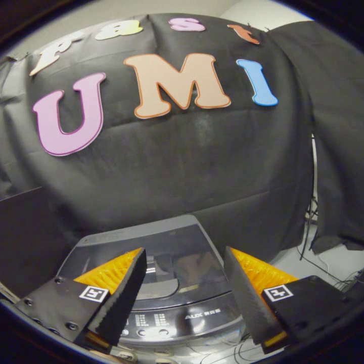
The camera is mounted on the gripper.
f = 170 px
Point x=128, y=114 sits 0.444 meters from the camera.
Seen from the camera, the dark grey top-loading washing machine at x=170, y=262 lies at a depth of 0.268 meters.
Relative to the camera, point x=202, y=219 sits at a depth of 0.561 meters.
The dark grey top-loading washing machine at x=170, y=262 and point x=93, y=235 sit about 0.271 meters from each other.
